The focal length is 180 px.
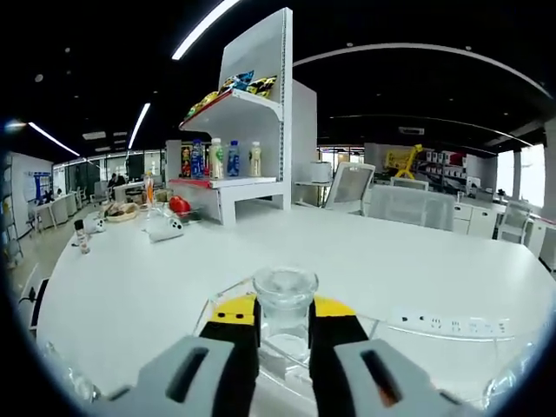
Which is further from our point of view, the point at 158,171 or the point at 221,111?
the point at 158,171

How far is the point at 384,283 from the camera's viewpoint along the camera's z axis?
0.319 meters

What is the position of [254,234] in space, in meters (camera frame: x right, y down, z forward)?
(-0.103, 0.084, 0.598)

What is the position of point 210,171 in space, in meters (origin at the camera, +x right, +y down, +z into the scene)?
(-0.312, -0.159, 0.712)

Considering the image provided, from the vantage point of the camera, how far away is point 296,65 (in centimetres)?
238.5

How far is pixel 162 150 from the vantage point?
19.313ft

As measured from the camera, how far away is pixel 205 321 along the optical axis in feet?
0.739

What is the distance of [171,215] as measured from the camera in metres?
0.752

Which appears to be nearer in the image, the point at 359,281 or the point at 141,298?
the point at 141,298

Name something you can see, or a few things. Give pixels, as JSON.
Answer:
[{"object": "table", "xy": [130, 295]}, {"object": "white power strip", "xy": [450, 327]}, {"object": "clear glass reagent bottle", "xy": [285, 287]}, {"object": "clear acrylic reagent rack", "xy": [369, 328]}]

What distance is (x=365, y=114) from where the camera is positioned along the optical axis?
13.511 feet

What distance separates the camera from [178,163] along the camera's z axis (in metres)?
6.661

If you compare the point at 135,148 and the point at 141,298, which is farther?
the point at 135,148

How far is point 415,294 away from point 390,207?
624 millimetres

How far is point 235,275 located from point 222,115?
0.804 metres

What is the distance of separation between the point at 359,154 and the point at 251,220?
570.5cm

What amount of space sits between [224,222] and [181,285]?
0.382 m

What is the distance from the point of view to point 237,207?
3.322ft
